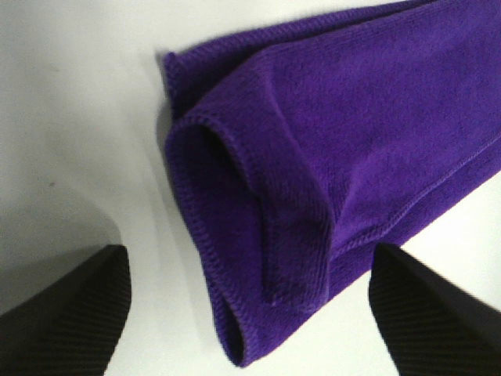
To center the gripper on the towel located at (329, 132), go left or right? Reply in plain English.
My answer: right.
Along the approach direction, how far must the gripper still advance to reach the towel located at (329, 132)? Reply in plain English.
4.9 cm in the pointing direction.
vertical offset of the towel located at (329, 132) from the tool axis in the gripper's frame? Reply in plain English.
Estimate: 3.2 cm up.
